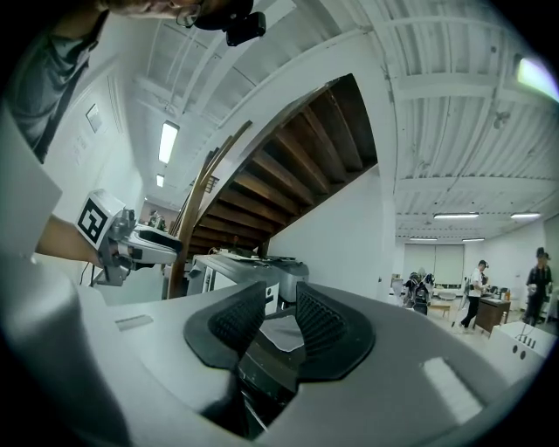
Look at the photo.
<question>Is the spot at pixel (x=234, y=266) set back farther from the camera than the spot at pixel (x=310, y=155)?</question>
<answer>No.</answer>
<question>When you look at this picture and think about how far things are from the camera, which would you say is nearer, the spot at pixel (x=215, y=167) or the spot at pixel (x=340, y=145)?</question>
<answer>spot at pixel (x=340, y=145)</answer>
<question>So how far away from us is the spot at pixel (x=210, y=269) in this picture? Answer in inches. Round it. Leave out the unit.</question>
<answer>32</answer>
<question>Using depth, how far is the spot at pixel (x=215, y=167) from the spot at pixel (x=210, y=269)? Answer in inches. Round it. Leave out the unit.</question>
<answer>47</answer>
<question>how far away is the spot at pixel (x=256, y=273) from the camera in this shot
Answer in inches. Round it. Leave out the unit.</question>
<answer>33</answer>
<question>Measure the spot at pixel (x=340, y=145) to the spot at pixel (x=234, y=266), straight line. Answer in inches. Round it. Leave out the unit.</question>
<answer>60</answer>
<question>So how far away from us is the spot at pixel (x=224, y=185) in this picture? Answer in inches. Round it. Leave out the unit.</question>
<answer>46</answer>
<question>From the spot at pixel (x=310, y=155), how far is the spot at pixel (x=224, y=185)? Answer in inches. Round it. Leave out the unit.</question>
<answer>37</answer>
